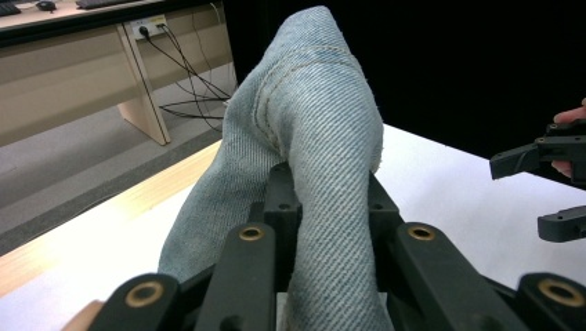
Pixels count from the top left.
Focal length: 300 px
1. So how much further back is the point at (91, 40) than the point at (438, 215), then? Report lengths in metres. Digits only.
0.91
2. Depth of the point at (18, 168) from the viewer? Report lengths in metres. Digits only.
1.72
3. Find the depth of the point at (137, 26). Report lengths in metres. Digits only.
1.39
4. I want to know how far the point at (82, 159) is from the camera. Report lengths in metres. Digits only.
1.76
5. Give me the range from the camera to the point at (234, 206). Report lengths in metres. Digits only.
0.13
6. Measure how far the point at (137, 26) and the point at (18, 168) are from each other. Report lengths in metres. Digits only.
1.15
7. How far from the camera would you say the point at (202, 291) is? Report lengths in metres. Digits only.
0.07
